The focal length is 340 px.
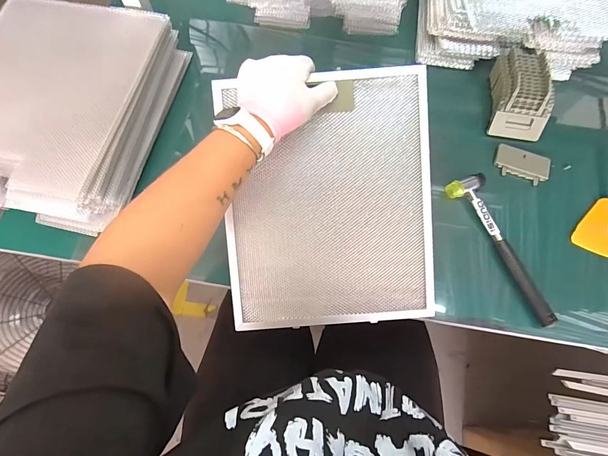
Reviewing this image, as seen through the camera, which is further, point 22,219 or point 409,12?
point 409,12

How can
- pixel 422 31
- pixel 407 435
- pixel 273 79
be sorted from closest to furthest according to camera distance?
pixel 407 435, pixel 273 79, pixel 422 31

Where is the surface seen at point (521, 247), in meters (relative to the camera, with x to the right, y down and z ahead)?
(0.525, 0.048, 0.812)

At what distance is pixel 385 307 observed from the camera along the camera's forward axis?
1.563 feet

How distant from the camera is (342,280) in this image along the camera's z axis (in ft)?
1.566

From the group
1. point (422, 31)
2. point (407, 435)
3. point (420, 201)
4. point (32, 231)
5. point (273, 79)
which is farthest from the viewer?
point (422, 31)

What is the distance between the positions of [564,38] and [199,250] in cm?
66.6

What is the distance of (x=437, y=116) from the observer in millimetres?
722

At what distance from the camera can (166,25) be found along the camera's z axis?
54.4cm

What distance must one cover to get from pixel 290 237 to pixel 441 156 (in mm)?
444

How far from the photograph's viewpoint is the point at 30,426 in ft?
0.632

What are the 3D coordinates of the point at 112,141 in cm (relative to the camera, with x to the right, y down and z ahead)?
(-26.7, -12.0, 47.0)

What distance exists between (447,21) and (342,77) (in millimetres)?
278

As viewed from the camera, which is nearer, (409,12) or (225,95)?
(225,95)

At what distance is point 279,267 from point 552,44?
23.34 inches

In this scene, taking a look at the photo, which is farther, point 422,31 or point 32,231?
point 422,31

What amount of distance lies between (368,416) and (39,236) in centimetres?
53.1

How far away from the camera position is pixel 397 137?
45.0 centimetres

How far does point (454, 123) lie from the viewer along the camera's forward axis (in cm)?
69.8

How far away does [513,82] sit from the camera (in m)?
0.566

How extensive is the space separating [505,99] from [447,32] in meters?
0.150

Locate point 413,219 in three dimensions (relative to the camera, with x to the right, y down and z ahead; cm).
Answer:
(15.0, -1.2, 46.2)

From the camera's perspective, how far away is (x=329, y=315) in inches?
18.85
